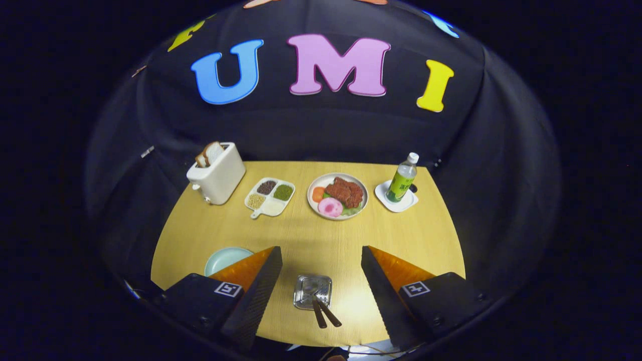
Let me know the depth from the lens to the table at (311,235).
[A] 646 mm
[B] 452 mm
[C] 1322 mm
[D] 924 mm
[B] 452 mm
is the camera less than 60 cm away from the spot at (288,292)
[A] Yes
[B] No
[A] Yes
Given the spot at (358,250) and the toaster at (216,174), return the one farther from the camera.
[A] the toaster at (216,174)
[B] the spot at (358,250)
[A] the toaster at (216,174)
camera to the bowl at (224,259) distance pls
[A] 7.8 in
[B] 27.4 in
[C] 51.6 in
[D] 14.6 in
[D] 14.6 in
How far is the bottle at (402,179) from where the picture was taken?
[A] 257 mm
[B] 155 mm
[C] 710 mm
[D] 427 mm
[D] 427 mm
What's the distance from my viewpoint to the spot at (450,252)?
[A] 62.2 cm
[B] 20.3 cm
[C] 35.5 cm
[C] 35.5 cm
